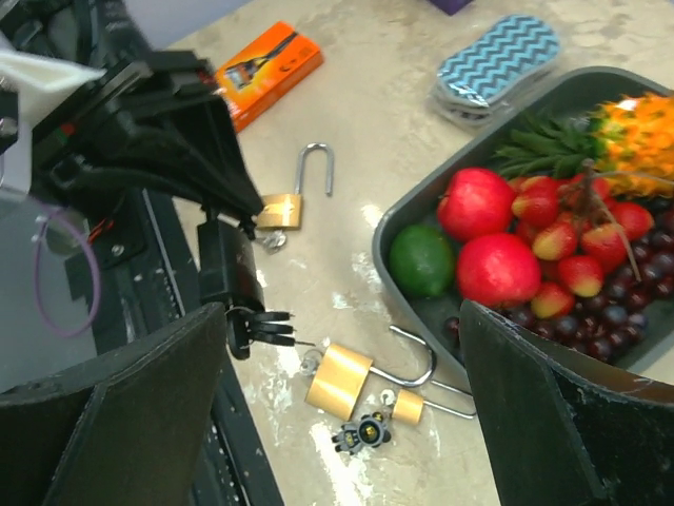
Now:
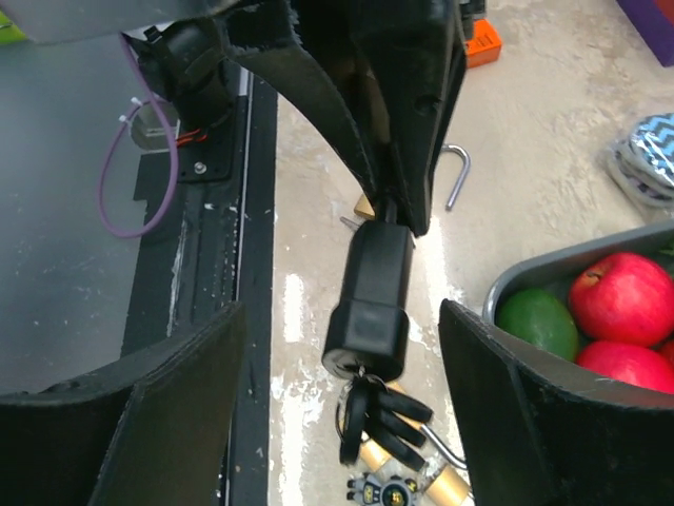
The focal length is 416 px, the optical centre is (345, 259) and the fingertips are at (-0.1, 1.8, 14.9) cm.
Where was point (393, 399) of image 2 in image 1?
[263, 315]
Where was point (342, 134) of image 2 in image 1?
[162, 185]
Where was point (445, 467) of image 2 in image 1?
[400, 391]
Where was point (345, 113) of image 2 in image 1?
[150, 176]
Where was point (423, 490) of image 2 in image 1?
[389, 416]
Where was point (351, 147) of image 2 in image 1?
[173, 189]
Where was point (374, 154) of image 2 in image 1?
[188, 186]
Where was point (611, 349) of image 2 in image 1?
[473, 245]
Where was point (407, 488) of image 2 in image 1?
[375, 420]
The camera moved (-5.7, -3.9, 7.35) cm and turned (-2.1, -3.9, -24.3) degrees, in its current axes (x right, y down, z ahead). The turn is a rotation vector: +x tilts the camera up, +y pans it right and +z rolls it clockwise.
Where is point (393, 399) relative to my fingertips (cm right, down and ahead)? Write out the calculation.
In image 1: (263, 315)
Lens distortion: small
Corrected for the turn = (263, 315) rotated by (2.1, 3.9, 24.3) degrees = (279, 267)
Parallax in y = 267 - 399 = -132 px
Pixels from centre = 267 - 259 = 8 px
Depth = (focal length · move down - pixels from centre · move ahead) / parallax = (416 · (-3.9) - 8 · 7.35) / (-132) = (-1622.4 - 58.8) / (-132) = -1681.2 / (-132) = 12.7 cm
Right of the camera = (x - centre x) · depth / focal length = (393 - 345) · 12.7 / 416 = 1.5 cm
Down from the camera = (y - centre y) · depth / focal length = (399 - 259) · 12.7 / 416 = 4.3 cm
Offset = (right, down, depth) - fingertips = (1.5, 4.3, 12.7) - (-0.1, 1.8, 14.9) = (1.6, 2.5, -2.2) cm
Between the fingers? maybe
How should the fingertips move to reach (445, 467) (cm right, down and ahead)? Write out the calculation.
In image 1: (400, 391)
Lens distortion: small
Corrected for the turn = (400, 391) rotated by (2.1, 3.9, 24.3) degrees = (371, 392)
Parallax in y = 392 - 467 = -75 px
Pixels from centre = 392 - 259 = 133 px
Depth = (focal length · move down - pixels from centre · move ahead) / parallax = (416 · (-3.9) - 133 · 7.35) / (-75) = (-1622.4 - 977.55) / (-75) = -2599.95 / (-75) = 34.7 cm
Right of the camera ≈ 8.5 cm
Down from the camera ≈ 17.5 cm
Offset = (right, down, depth) - fingertips = (8.5, 17.5, 34.7) - (-0.1, 1.8, 14.9) = (8.6, 15.7, 19.8) cm
Between the fingers? no
